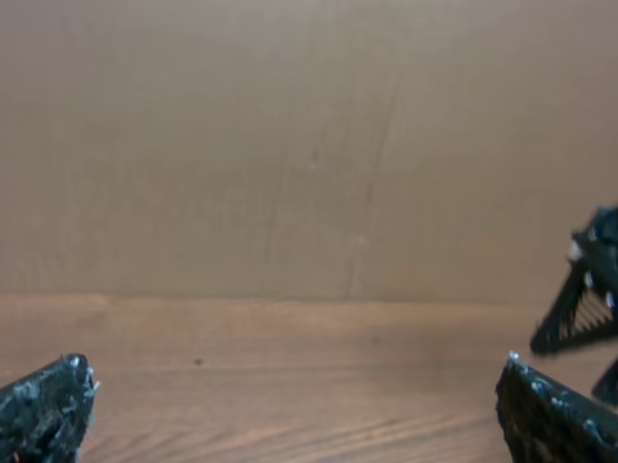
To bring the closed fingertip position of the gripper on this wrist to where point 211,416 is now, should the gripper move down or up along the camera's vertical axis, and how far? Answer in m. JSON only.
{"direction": "down", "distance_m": 0.158}

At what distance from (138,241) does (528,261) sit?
2.227 feet

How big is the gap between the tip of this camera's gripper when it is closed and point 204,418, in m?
0.381

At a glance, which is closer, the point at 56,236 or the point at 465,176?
the point at 56,236

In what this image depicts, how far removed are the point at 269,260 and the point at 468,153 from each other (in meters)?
0.357

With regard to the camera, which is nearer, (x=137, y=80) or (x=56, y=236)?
(x=137, y=80)

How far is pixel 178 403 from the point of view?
438 millimetres

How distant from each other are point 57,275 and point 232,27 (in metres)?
0.412

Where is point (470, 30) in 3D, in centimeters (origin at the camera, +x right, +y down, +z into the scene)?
(23.1, -28.8, 59.8)

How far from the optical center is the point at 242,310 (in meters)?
0.624

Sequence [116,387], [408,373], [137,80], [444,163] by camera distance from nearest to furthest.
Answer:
[116,387] → [137,80] → [408,373] → [444,163]

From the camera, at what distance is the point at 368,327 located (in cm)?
64.2

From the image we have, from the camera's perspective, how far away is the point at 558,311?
0.310 m

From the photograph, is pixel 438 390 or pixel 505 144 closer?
pixel 438 390

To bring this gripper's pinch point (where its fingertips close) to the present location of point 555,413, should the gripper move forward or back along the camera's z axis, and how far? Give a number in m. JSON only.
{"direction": "back", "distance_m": 0.019}

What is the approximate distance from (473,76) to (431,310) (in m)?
0.383

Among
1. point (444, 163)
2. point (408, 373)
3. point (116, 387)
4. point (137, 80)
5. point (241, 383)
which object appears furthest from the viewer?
point (444, 163)

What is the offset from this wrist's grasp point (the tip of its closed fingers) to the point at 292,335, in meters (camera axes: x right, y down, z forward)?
(-0.021, 0.112, 0.495)

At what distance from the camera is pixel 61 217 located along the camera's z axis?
0.552 m

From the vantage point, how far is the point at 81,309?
0.560m

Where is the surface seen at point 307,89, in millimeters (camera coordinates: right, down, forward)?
(-3, -195, 573)

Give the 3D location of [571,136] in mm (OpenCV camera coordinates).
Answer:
(440, -159, 705)

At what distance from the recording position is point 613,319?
0.277 metres

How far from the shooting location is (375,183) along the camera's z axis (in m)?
0.649

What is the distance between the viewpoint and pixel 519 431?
0.289 feet

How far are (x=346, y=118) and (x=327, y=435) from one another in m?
0.411

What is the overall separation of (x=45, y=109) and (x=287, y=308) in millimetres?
422
